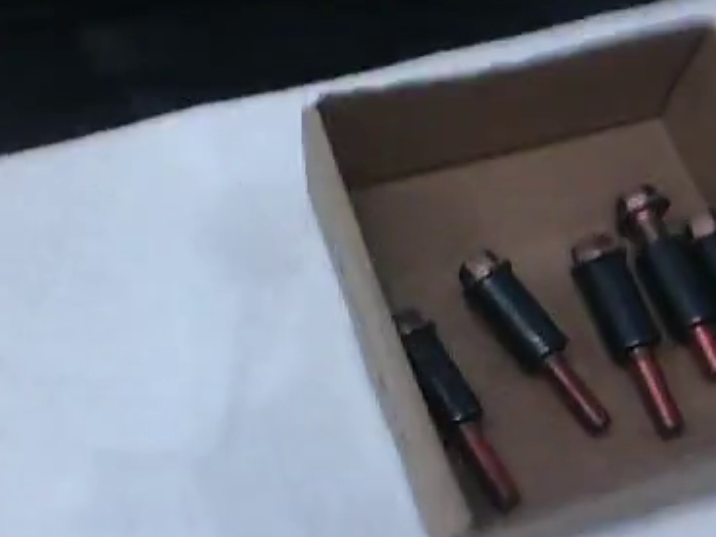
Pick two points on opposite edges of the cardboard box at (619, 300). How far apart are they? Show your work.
Real size ~ 15.3 cm
Edges: (546, 59), (681, 501)
Size in the image = sqrt((681 - 546)**2 + (501 - 59)**2) = 462 px
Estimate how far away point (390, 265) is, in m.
0.341
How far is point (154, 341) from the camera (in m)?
0.325
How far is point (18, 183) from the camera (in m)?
0.343
